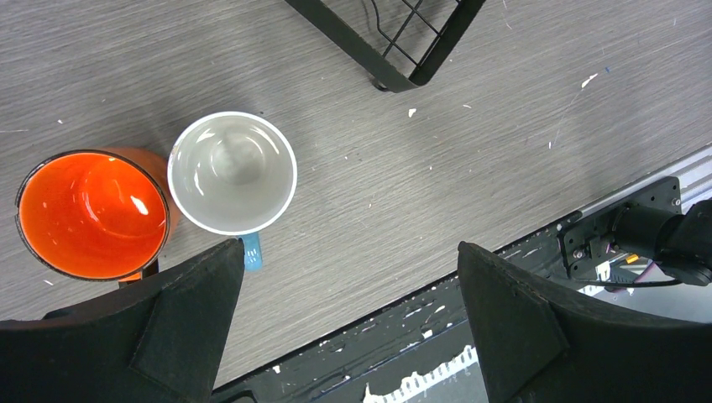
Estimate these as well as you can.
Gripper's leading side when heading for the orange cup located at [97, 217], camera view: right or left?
left
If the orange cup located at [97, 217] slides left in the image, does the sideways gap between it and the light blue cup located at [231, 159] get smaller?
no
